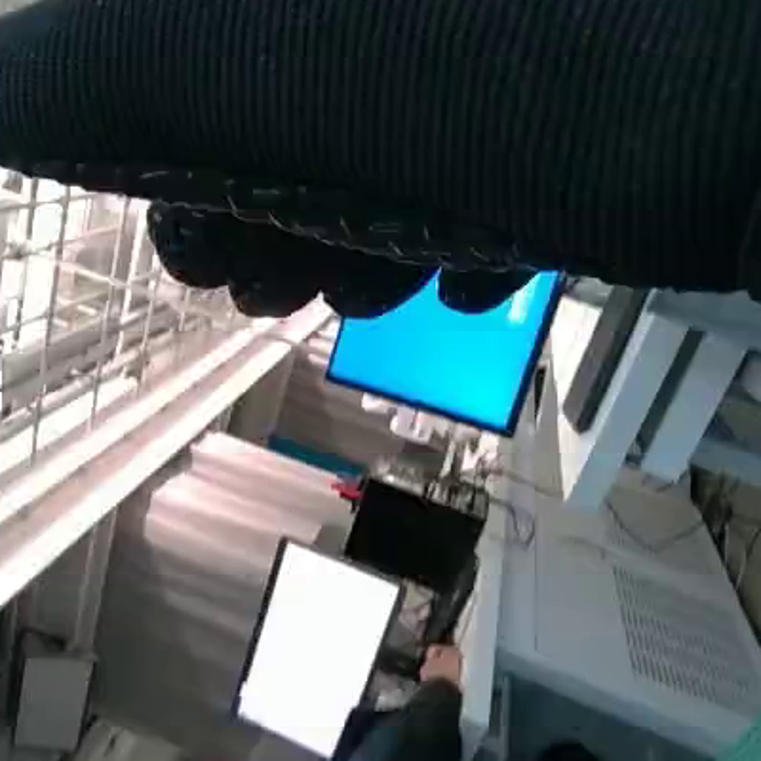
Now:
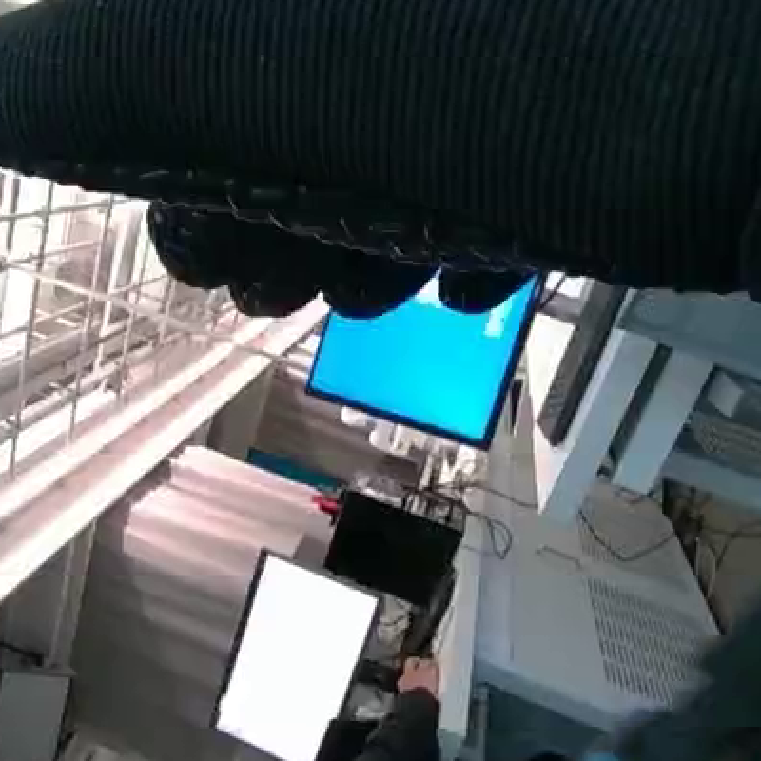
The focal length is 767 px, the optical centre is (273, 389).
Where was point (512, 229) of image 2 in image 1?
on the gripper
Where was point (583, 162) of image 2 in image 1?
on the gripper
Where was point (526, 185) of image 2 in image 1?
on the gripper
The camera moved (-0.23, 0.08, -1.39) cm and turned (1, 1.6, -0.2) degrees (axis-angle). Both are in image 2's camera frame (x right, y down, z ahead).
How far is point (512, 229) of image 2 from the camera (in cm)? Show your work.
Match in image 1: it moves with the camera, so can't triangulate
Depth: about 6.2 cm
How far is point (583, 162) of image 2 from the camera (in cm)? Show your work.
Match in image 1: it moves with the camera, so can't triangulate
Depth: about 5.8 cm
